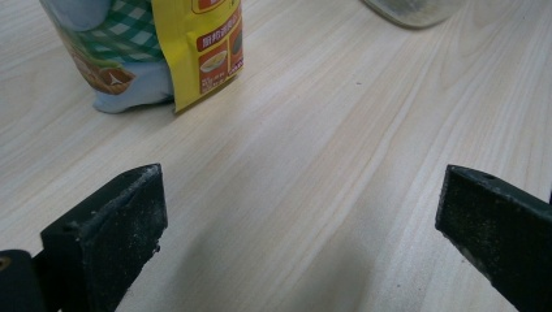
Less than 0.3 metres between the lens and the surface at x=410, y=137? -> yes
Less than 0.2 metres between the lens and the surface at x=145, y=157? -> yes
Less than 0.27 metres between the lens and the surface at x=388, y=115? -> yes
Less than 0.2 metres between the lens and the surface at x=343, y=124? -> yes
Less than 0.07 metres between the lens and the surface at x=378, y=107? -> no
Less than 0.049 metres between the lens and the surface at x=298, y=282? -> no
